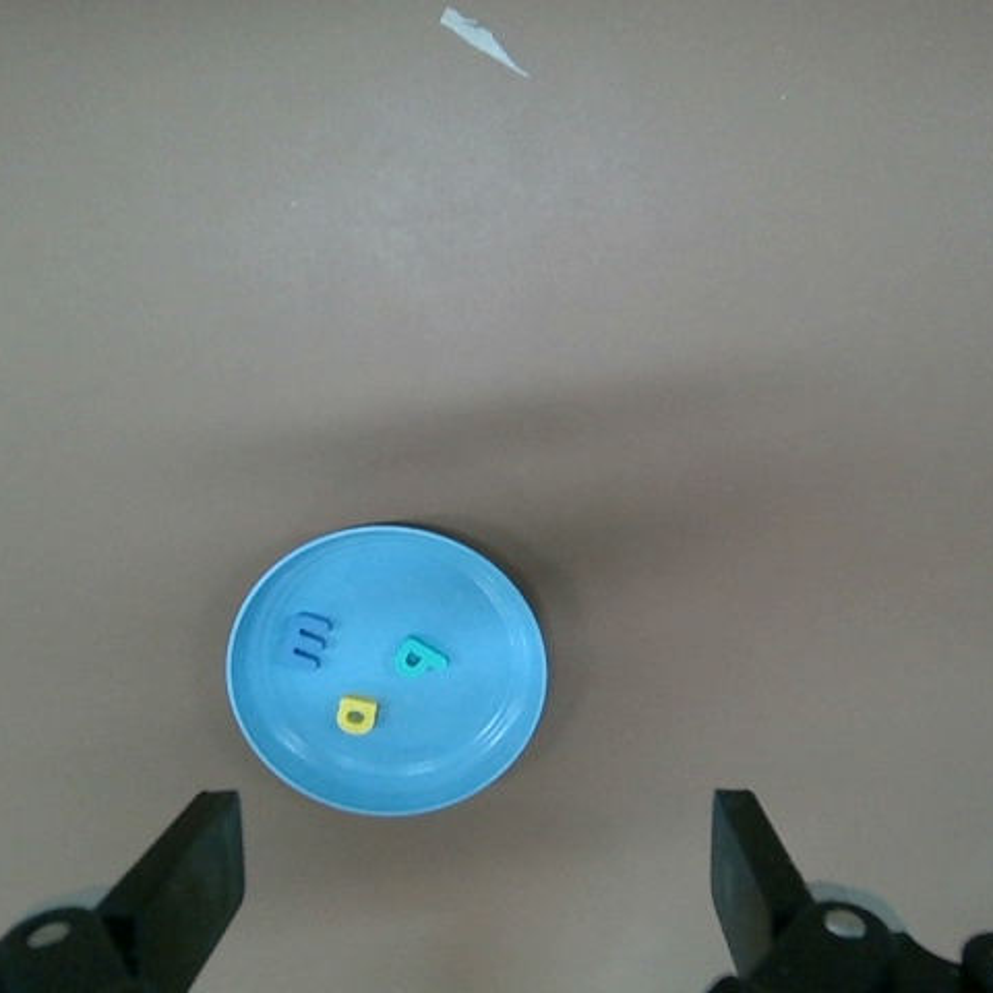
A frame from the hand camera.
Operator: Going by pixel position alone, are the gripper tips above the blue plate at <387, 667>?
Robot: No.
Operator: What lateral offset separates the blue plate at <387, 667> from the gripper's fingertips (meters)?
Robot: 0.082 m left.
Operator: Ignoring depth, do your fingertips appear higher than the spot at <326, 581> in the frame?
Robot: No.
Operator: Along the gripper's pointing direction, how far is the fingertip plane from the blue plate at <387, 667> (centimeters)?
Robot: 34.9 cm.
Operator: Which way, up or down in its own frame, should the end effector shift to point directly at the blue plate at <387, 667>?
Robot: Down.
